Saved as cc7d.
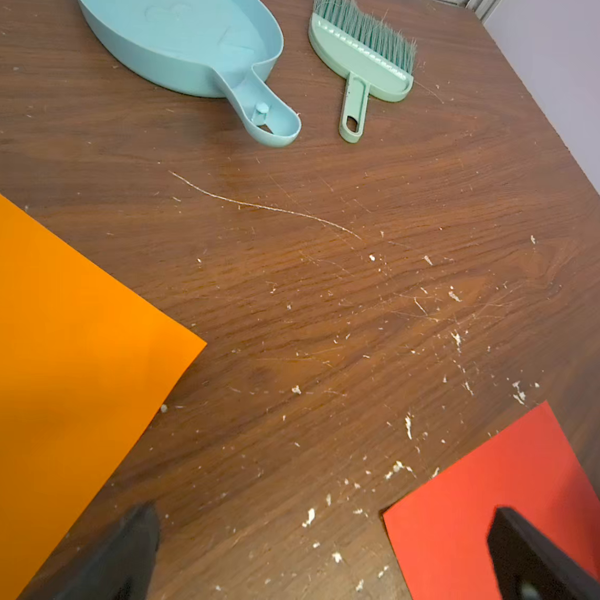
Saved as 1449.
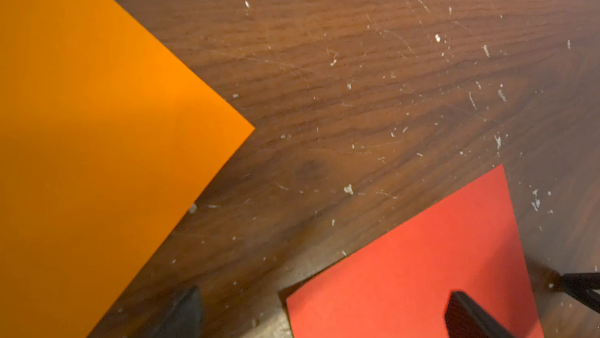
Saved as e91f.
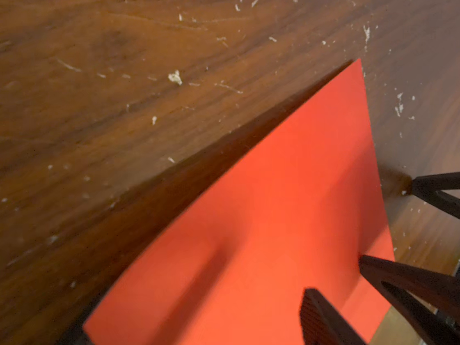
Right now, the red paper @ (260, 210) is 4.8 centimetres from the gripper tips.
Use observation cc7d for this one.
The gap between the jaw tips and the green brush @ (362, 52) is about 40.1 centimetres.
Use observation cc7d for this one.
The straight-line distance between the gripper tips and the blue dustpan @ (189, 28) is 33.1 centimetres.
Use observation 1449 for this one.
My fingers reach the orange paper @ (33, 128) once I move 8.8 centimetres left, 5.3 centimetres up and 1.5 centimetres forward.
